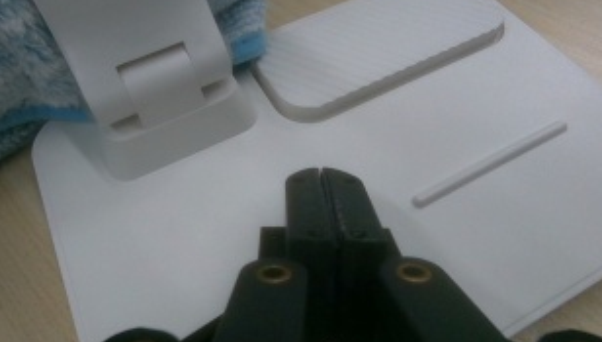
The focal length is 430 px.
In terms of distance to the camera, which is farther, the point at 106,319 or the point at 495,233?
the point at 495,233

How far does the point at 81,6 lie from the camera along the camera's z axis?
0.304ft

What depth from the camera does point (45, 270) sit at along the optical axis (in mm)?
124

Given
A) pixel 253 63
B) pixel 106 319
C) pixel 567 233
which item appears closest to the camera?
pixel 106 319

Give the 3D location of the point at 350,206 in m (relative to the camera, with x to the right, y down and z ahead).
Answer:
(0.009, 0.007, 0.082)

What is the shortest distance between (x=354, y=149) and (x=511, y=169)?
45 millimetres

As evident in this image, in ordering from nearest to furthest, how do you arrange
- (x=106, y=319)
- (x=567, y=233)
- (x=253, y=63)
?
1. (x=106, y=319)
2. (x=567, y=233)
3. (x=253, y=63)

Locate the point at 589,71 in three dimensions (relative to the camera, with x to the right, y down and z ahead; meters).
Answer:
(0.111, -0.038, 0.168)

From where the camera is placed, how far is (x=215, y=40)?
0.107m

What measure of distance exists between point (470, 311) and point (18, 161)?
0.510ft

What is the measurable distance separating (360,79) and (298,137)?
0.029m

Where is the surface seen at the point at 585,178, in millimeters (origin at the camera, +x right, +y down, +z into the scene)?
(81, 2, 124)

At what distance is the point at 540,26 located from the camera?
0.603 feet

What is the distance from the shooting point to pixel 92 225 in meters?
0.120

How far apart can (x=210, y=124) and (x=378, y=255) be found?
71 mm

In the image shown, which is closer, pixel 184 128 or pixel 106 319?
pixel 106 319

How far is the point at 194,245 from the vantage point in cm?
10.2

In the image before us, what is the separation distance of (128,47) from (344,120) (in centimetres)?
6.7

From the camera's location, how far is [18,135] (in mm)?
140

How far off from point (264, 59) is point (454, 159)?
0.069 meters

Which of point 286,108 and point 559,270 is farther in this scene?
point 286,108

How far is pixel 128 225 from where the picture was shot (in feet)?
0.391

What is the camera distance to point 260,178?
120 millimetres
